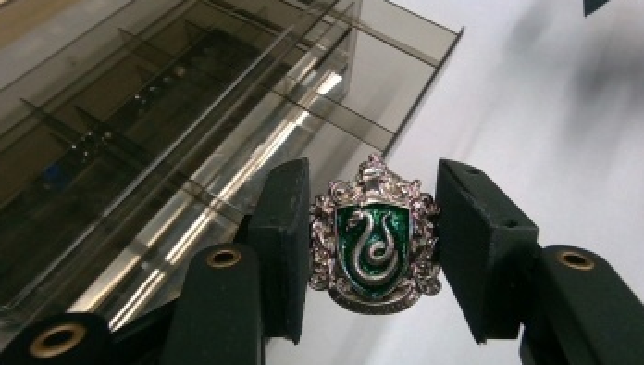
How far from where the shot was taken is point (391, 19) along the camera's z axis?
227mm

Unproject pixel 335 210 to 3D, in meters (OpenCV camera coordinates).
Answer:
(0.003, 0.006, 0.085)

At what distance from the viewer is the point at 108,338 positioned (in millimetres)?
58

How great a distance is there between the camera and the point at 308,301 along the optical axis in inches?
9.45

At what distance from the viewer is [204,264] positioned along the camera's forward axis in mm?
70

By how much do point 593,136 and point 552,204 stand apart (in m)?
0.083

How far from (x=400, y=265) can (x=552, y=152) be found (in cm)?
27.5

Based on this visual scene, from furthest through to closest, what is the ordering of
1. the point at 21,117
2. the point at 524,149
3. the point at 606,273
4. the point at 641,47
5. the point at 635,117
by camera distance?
the point at 641,47, the point at 635,117, the point at 524,149, the point at 21,117, the point at 606,273

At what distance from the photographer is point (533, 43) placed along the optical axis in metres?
0.360

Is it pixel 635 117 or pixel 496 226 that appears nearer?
pixel 496 226

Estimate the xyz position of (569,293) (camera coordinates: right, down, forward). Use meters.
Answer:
(0.037, 0.017, 0.059)

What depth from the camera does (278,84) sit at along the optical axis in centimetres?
20.3

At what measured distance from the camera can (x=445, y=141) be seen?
0.301m

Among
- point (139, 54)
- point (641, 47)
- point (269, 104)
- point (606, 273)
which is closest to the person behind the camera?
point (606, 273)

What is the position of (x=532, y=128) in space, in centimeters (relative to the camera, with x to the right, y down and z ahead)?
(16.8, -4.3, 31.2)

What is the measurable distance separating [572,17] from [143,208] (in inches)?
16.75

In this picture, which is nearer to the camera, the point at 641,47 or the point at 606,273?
the point at 606,273

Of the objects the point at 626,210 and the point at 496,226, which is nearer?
the point at 496,226

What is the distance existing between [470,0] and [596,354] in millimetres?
406

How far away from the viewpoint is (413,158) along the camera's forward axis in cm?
29.2

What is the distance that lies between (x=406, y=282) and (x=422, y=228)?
0.012m

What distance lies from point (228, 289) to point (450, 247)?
48 millimetres

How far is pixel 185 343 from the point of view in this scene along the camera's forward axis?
0.175 ft
